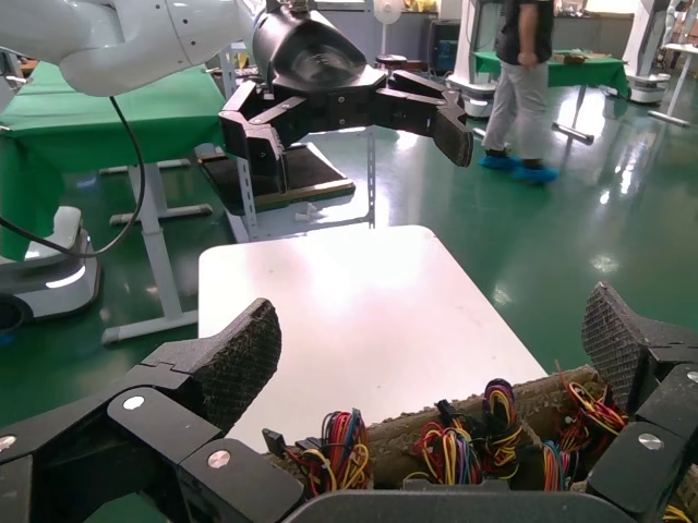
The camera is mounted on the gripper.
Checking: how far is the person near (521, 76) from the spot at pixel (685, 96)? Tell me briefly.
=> Straight line: 3.68 m.
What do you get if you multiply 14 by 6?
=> It's 84.
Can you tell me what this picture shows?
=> A robot's black gripper is near bundles of colourful wires beside a white tabletop, in a room with a shiny green floor and other robotic equipment.
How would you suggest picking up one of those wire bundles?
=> Grip the bundle gently around its middle and lift slowly so that no loose wires snag.
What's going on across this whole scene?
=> Black gripper jaws frame the bottom of the view, with bundled coloured wires between them and a white tabletop just beyond. Another black gripper on a white arm reaches in from above. Behind them are green-covered tables, white machines and someone standing on a glossy green floor.
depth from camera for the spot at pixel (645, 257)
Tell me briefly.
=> Estimated at 2.28 m.
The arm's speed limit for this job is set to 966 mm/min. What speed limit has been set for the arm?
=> The arm's speed limit is 966 mm/min.
